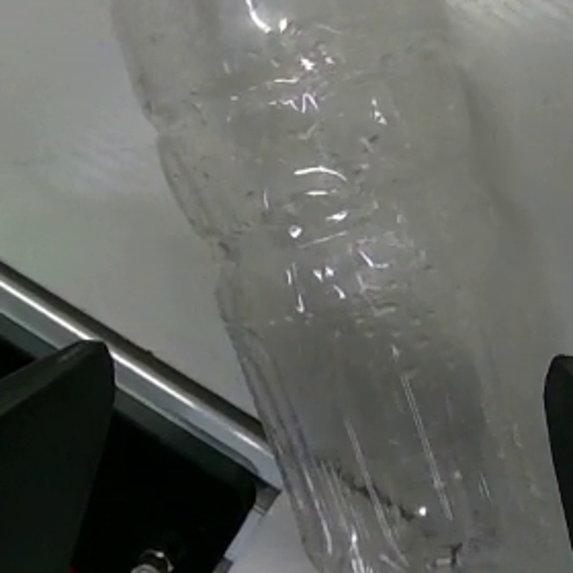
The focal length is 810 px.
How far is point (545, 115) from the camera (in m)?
0.190
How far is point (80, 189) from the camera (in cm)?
21.5
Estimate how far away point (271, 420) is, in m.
0.221
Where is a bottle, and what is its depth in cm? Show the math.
Pixel: (281, 25)
Edge pixels: (205, 238), (471, 165)
Size in pixels = √((471 - 205)² + (238 - 165)²) = 276 px
Physical size ≈ 7.2 cm
Depth = focal length · physical size / size in pixels = 810 · 7.2 / 276 = 21.1 cm
